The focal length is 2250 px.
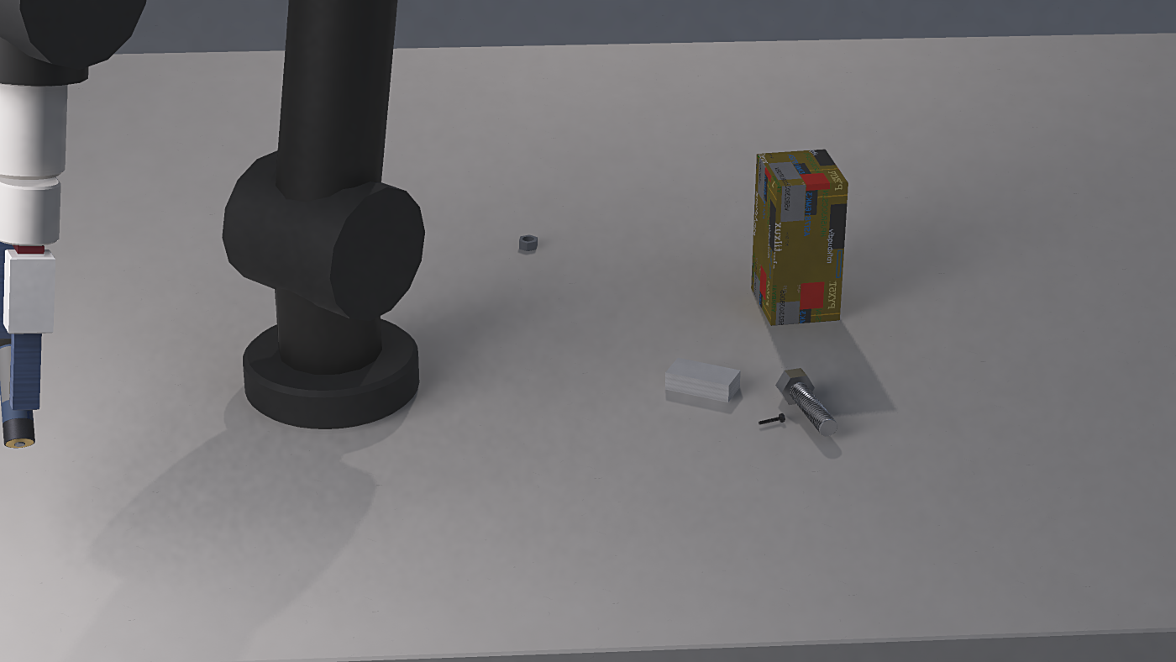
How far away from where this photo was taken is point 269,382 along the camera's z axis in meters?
1.775

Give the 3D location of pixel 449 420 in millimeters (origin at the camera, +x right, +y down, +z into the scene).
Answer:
(-110, 71, 1791)

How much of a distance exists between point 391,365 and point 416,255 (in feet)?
0.300

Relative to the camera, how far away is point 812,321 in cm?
194.2

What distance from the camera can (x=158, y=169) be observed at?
223.1 cm

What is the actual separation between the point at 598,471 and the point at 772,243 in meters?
0.299

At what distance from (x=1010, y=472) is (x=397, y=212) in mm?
513

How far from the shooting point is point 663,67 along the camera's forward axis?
248.2cm

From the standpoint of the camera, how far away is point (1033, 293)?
199.4 cm

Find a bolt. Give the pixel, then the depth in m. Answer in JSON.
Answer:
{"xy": [805, 400], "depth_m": 1.784}

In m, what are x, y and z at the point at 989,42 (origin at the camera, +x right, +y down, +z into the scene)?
(0.457, -0.328, 2.556)

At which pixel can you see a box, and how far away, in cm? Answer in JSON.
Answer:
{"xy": [799, 236], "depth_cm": 190.1}

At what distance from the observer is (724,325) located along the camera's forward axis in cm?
193.8

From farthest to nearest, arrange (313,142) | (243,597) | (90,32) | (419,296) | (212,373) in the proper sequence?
(419,296) > (212,373) > (313,142) > (243,597) > (90,32)

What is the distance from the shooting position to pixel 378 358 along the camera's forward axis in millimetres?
1810

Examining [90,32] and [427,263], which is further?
[427,263]

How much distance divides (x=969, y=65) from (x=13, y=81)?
51.49 inches

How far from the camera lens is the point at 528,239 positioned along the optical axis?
207.7 centimetres

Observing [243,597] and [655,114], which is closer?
[243,597]
